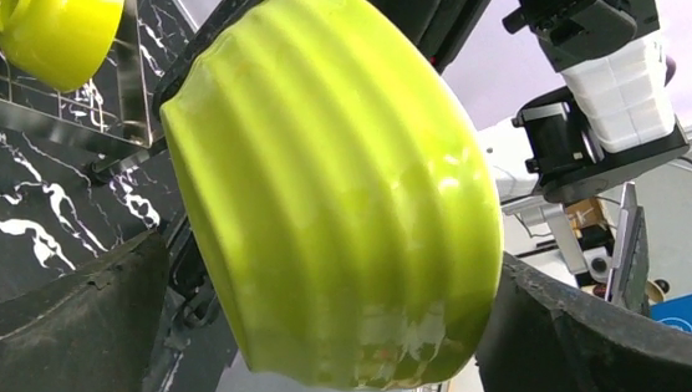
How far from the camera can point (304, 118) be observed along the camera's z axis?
3.68 inches

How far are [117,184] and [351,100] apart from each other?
44.3 cm

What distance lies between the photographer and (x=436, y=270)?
0.10m

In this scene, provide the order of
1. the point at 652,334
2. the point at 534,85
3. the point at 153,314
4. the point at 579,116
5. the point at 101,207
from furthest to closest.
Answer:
1. the point at 534,85
2. the point at 579,116
3. the point at 101,207
4. the point at 153,314
5. the point at 652,334

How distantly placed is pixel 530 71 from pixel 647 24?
449 millimetres

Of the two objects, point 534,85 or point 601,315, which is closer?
point 601,315

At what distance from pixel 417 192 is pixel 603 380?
38 millimetres

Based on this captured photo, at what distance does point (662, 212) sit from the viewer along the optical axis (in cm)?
270.3

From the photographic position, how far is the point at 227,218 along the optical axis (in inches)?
3.87

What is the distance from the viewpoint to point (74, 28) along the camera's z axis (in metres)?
0.33

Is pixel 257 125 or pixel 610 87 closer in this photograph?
pixel 257 125

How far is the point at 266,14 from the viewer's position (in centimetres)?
10.7

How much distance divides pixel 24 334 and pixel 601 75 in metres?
0.37

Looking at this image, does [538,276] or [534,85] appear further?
[534,85]

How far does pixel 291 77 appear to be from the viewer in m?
0.10

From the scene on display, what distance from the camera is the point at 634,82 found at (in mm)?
375

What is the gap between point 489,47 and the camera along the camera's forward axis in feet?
2.35

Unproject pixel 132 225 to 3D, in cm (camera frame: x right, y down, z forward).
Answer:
(-19.6, 2.7, 48.6)

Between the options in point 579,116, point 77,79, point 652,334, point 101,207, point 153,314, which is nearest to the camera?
point 652,334

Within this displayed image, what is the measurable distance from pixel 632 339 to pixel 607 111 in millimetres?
377

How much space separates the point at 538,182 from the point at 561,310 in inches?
17.16

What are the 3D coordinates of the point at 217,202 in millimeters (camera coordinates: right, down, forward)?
(-24, 1, 99)

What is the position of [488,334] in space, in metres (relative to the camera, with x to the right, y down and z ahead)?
(0.029, 0.028, 0.114)
